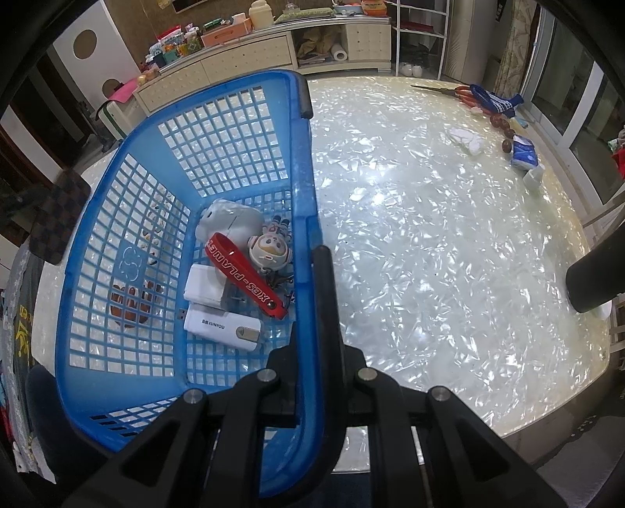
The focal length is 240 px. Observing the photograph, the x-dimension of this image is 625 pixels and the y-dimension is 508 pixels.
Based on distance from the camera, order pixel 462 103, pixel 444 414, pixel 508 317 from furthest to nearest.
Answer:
pixel 462 103 → pixel 508 317 → pixel 444 414

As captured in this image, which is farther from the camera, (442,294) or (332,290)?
(442,294)

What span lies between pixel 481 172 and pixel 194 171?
0.357 metres

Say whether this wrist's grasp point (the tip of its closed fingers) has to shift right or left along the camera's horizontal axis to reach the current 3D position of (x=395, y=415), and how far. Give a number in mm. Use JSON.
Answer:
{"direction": "right", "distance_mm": 23}

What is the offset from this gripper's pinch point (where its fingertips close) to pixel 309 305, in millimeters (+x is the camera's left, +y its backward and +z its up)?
(2, 52, 24)

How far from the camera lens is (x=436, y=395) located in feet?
0.209

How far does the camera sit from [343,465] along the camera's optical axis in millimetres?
145

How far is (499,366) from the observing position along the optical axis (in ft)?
0.511

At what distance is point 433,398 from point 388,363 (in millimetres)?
121

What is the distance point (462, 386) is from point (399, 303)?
0.314 feet

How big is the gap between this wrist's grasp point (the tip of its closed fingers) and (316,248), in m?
0.065

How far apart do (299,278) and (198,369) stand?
189mm

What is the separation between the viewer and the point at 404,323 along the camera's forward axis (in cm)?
18.8

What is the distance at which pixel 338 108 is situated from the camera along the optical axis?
1.096 ft

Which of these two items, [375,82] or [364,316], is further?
[375,82]

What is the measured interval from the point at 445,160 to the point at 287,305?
0.263 metres

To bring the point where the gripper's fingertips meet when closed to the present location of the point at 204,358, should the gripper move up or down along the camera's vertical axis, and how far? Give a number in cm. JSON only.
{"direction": "down", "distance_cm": 5.0}

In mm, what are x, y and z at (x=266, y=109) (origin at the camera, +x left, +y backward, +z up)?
(45, -196, 156)

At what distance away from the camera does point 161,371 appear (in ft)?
0.626

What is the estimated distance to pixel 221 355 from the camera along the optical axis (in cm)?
20.2

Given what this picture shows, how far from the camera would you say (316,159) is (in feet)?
0.923

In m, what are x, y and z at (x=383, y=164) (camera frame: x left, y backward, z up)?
(-0.085, -0.261, 0.125)

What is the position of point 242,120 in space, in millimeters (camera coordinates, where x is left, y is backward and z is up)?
(71, -206, 151)

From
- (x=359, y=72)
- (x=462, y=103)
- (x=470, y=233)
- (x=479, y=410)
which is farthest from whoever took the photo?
(x=359, y=72)

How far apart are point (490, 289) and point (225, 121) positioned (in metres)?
0.308

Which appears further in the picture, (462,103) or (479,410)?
(462,103)

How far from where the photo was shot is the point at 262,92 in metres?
0.177
